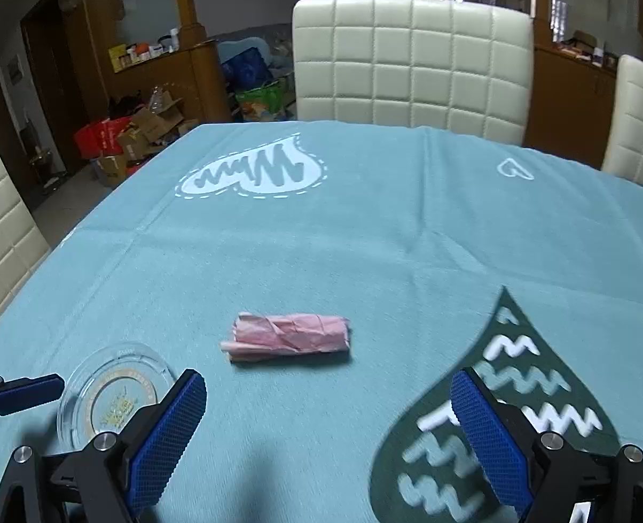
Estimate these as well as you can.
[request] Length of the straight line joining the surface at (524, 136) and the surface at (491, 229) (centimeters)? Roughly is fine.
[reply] ~33 cm
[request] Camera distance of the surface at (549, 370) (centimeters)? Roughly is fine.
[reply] ~15 cm
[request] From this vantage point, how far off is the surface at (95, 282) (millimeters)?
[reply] ~240 mm
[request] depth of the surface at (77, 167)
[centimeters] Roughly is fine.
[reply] ~276 cm
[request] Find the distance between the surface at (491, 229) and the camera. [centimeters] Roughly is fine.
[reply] ~24 cm
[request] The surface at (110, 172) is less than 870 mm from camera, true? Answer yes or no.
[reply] no
